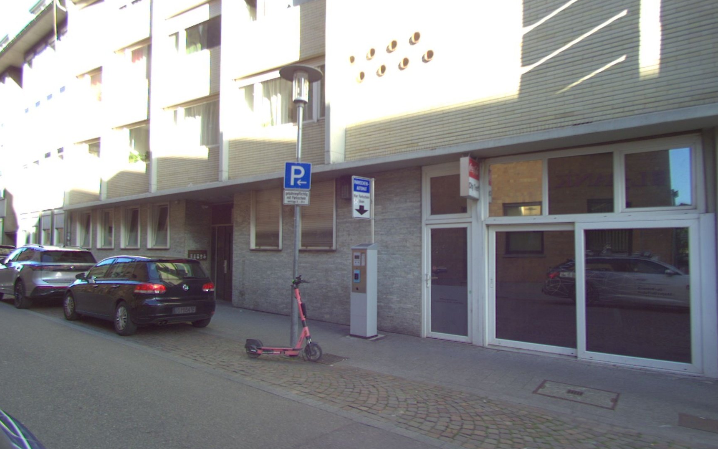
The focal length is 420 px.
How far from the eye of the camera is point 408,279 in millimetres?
7633

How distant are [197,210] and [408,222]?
8.18m

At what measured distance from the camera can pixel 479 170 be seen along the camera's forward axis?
7037mm

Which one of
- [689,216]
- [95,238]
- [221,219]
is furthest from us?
[95,238]

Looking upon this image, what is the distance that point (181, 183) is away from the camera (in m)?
12.1

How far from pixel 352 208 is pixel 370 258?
3.06 feet

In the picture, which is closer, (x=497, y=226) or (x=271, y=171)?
(x=497, y=226)

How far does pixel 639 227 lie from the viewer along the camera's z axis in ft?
18.7

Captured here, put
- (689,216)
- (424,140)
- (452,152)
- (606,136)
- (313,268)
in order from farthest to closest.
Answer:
(313,268), (424,140), (452,152), (606,136), (689,216)

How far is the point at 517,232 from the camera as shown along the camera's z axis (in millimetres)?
6712

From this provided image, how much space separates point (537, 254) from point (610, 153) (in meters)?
1.73

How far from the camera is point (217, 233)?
48.2ft

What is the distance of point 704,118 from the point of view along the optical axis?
518 centimetres

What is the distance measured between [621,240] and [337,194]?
5238 mm

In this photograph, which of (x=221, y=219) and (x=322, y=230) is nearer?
(x=322, y=230)

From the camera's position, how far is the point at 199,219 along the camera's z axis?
13219mm

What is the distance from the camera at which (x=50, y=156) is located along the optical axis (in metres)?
19.2

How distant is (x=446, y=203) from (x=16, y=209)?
86.8ft

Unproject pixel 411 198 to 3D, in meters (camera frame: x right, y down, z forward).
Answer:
(0.97, -0.46, 7.68)

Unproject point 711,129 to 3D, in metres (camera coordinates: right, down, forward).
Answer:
(4.45, -1.16, 5.34)

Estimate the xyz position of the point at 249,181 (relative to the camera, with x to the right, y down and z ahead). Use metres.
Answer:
(-2.56, -0.97, 9.75)

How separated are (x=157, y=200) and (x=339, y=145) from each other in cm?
739
